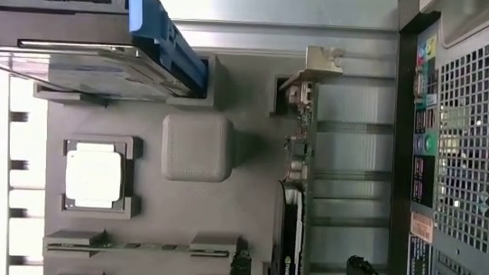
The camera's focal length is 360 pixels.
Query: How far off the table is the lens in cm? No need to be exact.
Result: 30 cm.
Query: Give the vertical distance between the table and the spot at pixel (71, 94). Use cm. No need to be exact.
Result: 4 cm.
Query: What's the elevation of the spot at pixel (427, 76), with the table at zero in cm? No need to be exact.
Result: 4 cm.
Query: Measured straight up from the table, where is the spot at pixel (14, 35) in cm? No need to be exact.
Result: 15 cm.
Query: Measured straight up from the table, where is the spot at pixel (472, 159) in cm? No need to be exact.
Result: 10 cm.
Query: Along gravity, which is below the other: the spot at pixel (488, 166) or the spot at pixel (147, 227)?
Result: The spot at pixel (147, 227).
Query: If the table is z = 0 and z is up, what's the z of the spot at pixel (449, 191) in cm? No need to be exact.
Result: 8 cm.
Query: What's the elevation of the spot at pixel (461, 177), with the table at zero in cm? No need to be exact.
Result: 9 cm.
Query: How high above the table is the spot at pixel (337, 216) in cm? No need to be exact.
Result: 0 cm.
